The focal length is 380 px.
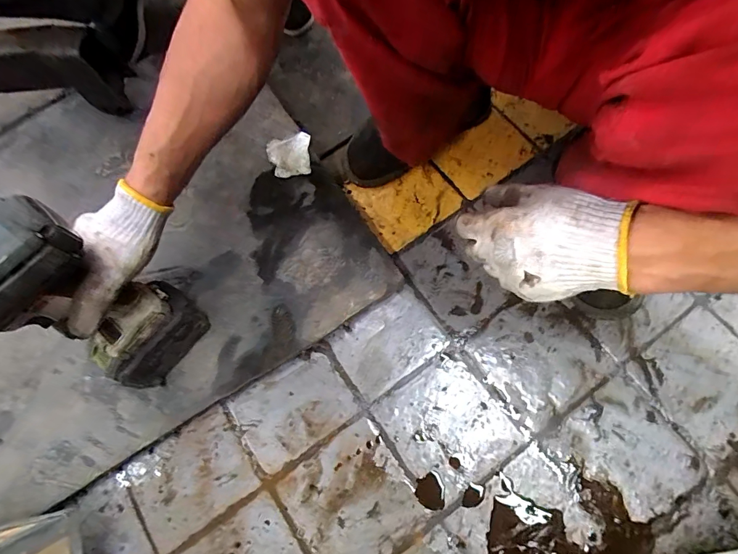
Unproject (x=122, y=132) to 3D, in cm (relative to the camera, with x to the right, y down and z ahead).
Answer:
(-45.2, -26.4, 70.4)

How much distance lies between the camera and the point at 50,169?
65.4cm

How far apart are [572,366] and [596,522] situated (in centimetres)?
18.4

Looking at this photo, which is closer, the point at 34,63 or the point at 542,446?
the point at 542,446

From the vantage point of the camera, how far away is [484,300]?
21.72 inches

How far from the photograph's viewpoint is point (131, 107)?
2.315 feet

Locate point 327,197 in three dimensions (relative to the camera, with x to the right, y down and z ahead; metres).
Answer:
(-0.065, -0.125, 0.606)

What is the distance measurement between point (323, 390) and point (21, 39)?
653mm

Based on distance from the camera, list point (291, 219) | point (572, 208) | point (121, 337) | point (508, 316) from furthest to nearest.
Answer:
point (291, 219), point (508, 316), point (121, 337), point (572, 208)

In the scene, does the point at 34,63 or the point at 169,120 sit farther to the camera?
the point at 34,63

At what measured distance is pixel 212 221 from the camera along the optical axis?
625 mm

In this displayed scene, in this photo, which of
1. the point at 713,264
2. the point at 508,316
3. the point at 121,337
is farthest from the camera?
the point at 508,316

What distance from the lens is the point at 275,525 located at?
478 mm

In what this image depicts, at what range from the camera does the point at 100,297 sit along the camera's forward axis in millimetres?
368

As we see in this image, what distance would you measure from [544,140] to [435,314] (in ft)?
1.138

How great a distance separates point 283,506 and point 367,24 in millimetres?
529

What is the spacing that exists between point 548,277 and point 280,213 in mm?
416

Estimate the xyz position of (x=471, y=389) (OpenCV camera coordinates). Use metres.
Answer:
(0.139, 0.151, 0.517)

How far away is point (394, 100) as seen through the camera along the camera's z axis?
0.418 m

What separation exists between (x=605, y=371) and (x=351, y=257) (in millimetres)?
380

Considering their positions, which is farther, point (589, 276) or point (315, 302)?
point (315, 302)

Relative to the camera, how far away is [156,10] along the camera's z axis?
0.803 m

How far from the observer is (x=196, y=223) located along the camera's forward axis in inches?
24.55
